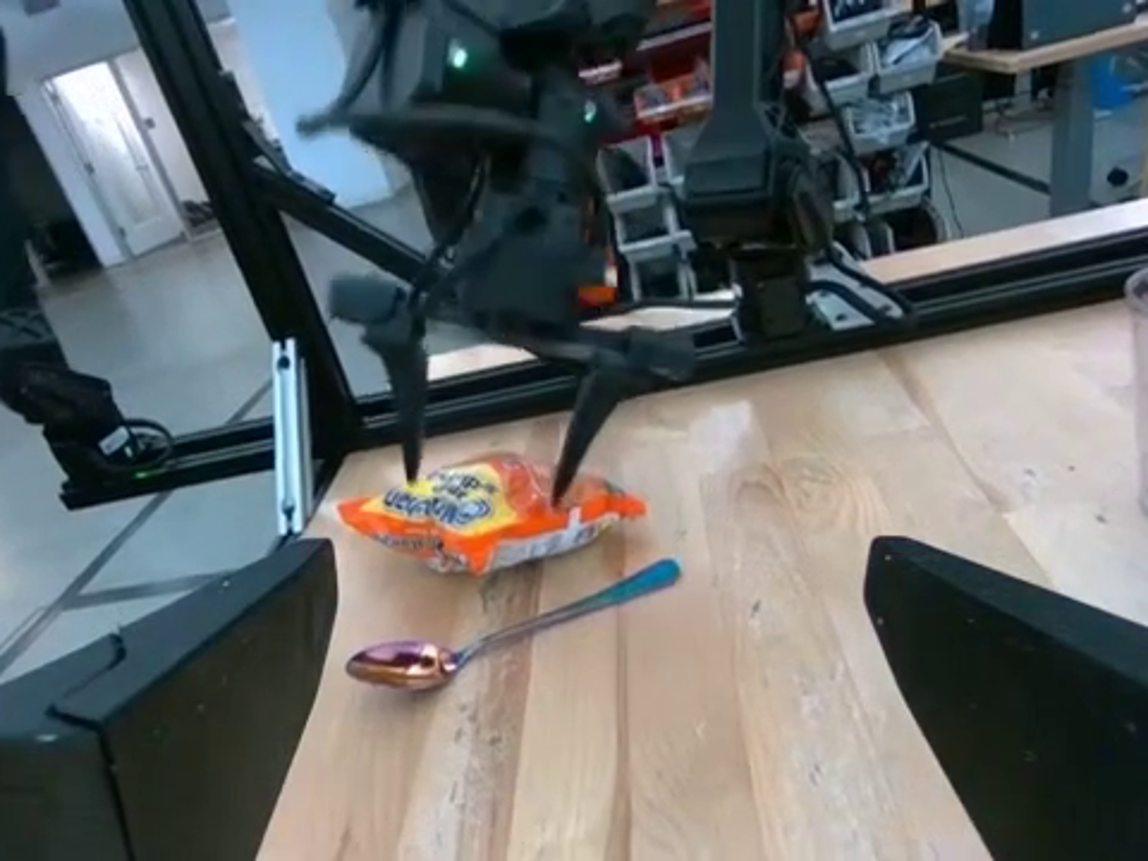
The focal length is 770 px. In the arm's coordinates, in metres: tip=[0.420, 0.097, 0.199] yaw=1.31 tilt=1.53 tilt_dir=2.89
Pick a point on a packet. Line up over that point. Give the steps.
Packet: pixel (484, 517)
Spot straight below the gripper: below the image
Gap right in the image ≈ -0.069 m
Gap up in the image ≈ 0.259 m
Image right, in the arm's axes = (cos(yaw), sin(yaw)) = (cos(1.31), sin(1.31)) = (0.258, 0.966)
Image up, in the arm's axes = (-sin(yaw), cos(yaw)) = (-0.966, 0.258)
Move = gap right × image right + gap up × image up = -0.069 × (0.258, 0.966) + 0.259 × (-0.966, 0.258) = (-0.268, 0.000) m
Goal = tip + move = (0.420, 0.097) + (-0.268, 0.000) = (0.152, 0.097) m
Distance to move = √((-0.268)² + 0.000²) = 0.268 m
Lined up before the move (within 0.02 m)? 0.268 ≥ 0.02, so no
